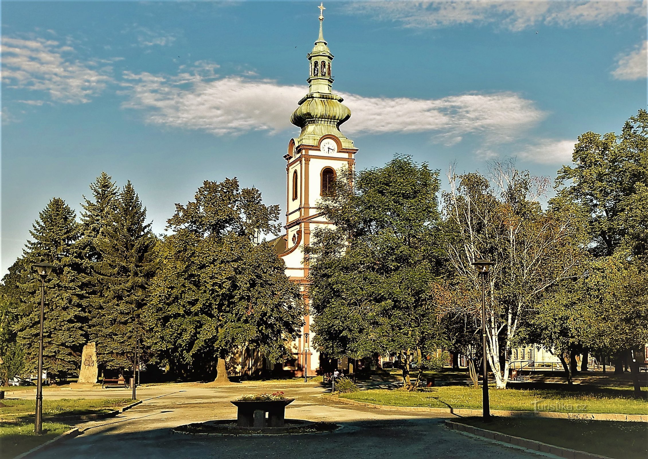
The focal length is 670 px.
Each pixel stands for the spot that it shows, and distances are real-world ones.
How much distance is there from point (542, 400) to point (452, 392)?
6.02 metres

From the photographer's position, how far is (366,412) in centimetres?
2469

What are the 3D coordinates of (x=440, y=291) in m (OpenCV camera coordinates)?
(5.92, 3.18, 34.25)

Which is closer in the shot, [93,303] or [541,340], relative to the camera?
[541,340]

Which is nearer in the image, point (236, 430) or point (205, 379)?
point (236, 430)

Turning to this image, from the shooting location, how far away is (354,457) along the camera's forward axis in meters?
14.4

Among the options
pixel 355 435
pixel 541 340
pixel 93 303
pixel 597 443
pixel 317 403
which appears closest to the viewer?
pixel 597 443

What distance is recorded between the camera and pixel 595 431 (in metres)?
16.4

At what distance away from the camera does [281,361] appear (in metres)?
46.3

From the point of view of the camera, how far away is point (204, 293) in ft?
143

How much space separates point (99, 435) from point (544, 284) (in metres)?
24.2

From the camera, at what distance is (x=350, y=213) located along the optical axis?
37344mm

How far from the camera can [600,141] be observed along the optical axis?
41.9 metres

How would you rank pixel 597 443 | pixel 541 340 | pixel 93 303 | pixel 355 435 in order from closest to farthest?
1. pixel 597 443
2. pixel 355 435
3. pixel 541 340
4. pixel 93 303

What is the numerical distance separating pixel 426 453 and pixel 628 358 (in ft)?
107

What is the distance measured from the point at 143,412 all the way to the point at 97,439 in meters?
7.84

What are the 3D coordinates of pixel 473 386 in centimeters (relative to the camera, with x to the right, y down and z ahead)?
(785, 825, 3534)

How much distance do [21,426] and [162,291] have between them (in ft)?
81.4

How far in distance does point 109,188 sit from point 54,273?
793 centimetres

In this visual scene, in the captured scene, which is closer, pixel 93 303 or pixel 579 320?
pixel 579 320

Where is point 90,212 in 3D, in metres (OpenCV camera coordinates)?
(-17.56, -1.31, 50.62)

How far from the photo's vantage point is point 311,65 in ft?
208

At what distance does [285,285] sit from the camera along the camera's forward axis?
4675 centimetres
